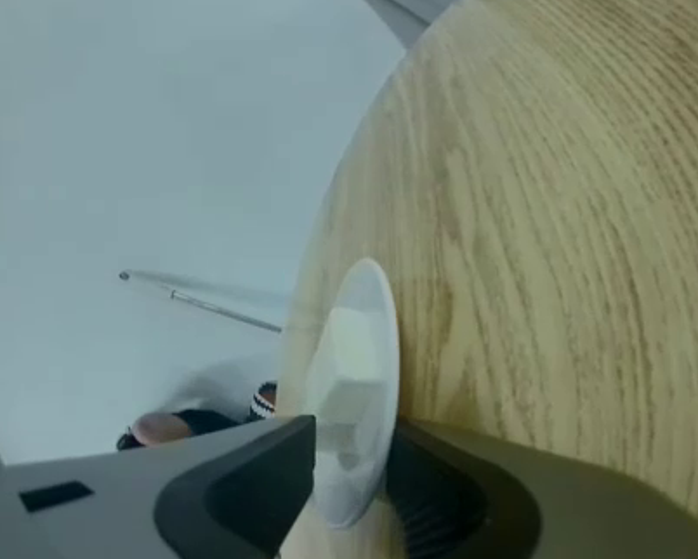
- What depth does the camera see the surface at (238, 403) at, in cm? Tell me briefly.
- The surface at (238, 403) sits 92.7 cm from the camera.
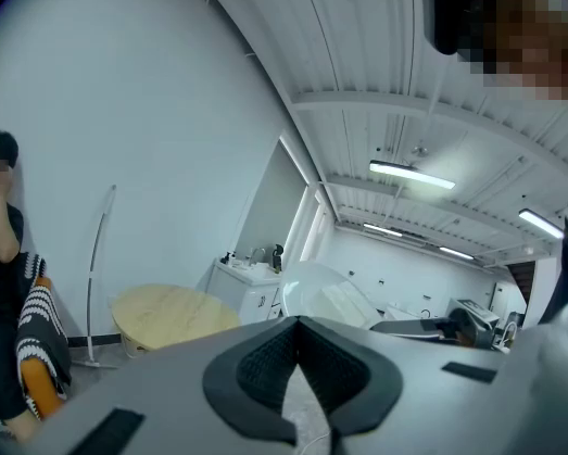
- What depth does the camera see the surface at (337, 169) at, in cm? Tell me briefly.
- The surface at (337, 169) sits 303.3 cm from the camera.
